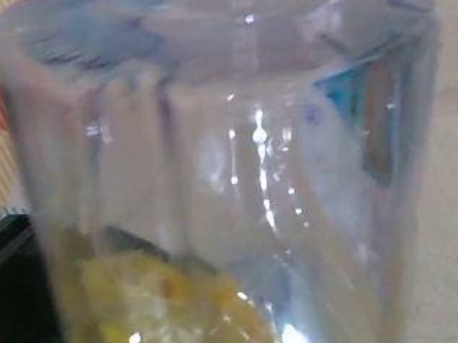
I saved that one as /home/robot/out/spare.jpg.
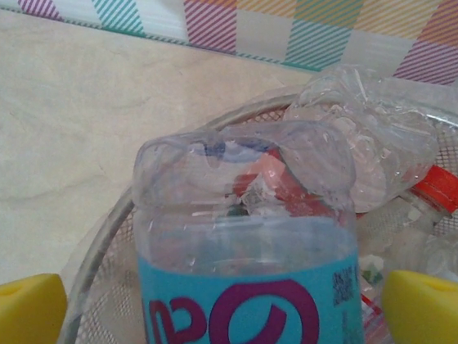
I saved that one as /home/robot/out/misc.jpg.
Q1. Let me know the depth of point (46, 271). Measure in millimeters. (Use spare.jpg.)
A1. 164 mm.

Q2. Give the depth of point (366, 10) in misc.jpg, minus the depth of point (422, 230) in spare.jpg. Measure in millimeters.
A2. 63 mm.

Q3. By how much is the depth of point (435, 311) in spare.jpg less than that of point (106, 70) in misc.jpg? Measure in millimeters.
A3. 179 mm.

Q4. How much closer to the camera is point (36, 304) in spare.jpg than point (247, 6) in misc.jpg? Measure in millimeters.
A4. 312 mm.

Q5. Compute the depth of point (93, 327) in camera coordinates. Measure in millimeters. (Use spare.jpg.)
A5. 164 mm.

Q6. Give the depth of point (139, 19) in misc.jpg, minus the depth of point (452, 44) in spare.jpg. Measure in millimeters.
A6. 176 mm.

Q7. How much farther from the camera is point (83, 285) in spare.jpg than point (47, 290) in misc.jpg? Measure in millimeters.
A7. 79 mm.

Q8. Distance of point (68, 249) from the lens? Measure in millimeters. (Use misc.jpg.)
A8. 420 mm.

